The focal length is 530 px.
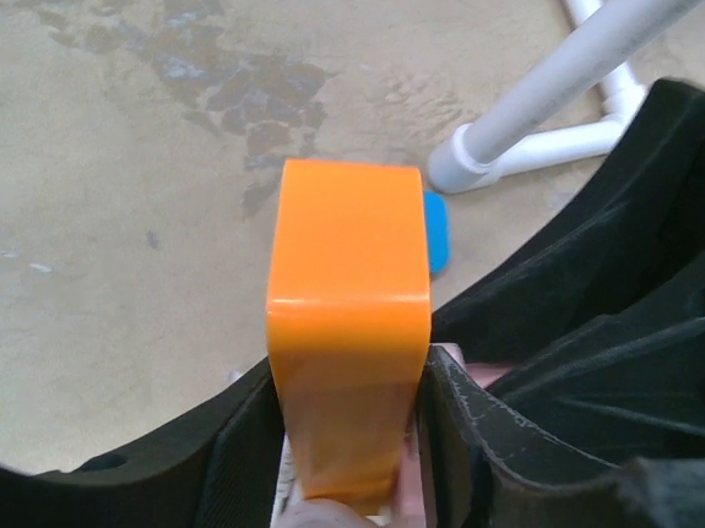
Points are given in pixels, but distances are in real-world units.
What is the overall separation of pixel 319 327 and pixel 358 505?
0.291 feet

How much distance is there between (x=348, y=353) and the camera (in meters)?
0.097

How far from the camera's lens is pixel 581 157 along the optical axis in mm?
390

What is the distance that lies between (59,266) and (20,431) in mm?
79

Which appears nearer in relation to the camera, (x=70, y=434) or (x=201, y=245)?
(x=70, y=434)

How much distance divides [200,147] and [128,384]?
137mm

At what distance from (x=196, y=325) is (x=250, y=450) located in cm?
18.4

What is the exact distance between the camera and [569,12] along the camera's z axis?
1.494 ft

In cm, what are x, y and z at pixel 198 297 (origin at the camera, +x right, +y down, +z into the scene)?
(-8.3, 1.8, 29.0)

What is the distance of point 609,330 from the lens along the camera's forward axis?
0.130m

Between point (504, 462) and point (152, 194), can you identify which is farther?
point (152, 194)

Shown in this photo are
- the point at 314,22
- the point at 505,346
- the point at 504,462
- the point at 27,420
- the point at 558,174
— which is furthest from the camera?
the point at 558,174

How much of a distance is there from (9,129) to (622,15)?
296 millimetres

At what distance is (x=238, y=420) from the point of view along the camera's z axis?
0.338 ft

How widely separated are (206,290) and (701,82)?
515 mm

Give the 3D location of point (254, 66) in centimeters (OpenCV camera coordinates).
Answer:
(-6.1, -12.4, 33.7)

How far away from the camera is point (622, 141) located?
6.38 inches

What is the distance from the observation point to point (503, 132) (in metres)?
0.286

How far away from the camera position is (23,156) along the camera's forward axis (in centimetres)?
27.9

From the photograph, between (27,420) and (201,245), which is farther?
(201,245)

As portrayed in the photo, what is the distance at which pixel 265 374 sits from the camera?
0.406 ft

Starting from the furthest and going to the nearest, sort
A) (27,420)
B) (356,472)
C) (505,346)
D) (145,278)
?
(145,278)
(27,420)
(505,346)
(356,472)

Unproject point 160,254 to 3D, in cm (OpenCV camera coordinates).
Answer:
(-10.2, -0.5, 28.9)
